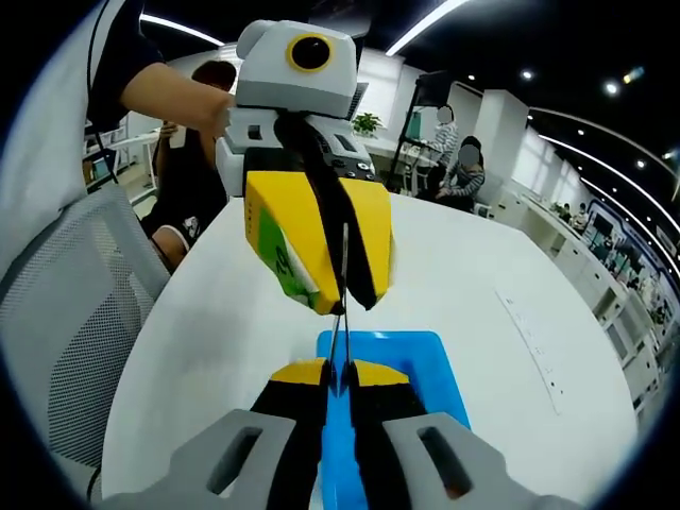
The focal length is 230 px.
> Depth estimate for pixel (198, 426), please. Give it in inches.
4.9
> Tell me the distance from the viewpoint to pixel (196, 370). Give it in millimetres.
167
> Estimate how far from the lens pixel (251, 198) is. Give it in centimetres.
6.7
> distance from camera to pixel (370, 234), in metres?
0.069
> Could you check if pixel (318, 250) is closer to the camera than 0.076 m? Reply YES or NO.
YES.
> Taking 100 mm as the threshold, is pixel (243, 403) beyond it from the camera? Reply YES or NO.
YES.
